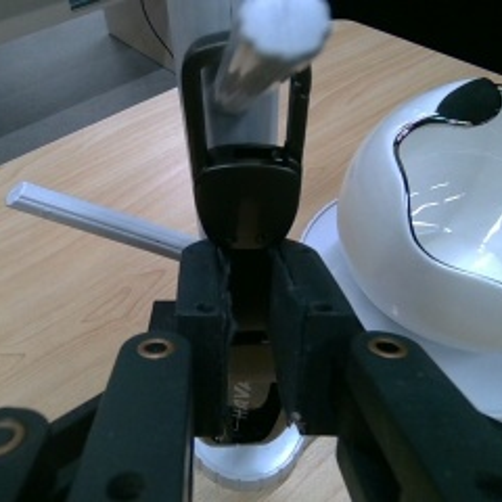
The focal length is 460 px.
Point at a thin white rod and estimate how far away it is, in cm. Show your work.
Position in the image: (93, 216)
Edge pixels: (11, 192), (184, 247)
Apparent size = sqrt((184 - 11)**2 + (247 - 192)**2) = 182 px
Physical size ~ 4.3 cm
Distance from the camera = focal length * physical size / apparent size = 460 * 4.3 / 182 = 10.9 cm
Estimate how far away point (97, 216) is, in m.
0.115
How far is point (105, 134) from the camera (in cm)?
40.8
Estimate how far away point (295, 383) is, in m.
0.081
